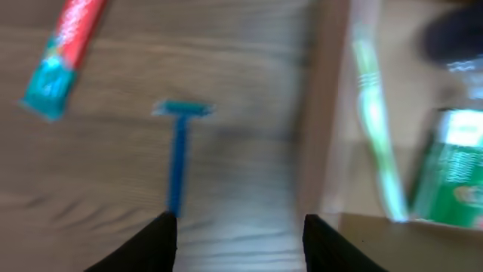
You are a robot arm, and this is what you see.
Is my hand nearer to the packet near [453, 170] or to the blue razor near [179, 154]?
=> The blue razor
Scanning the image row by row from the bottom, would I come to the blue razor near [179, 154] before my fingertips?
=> No
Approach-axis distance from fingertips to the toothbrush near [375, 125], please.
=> Approx. 117 mm
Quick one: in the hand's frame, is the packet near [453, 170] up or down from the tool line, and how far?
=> 28 mm down
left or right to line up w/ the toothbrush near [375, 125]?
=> Right
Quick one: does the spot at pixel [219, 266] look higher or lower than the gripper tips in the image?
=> Lower
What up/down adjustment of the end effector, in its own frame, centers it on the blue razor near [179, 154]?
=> 41 mm down
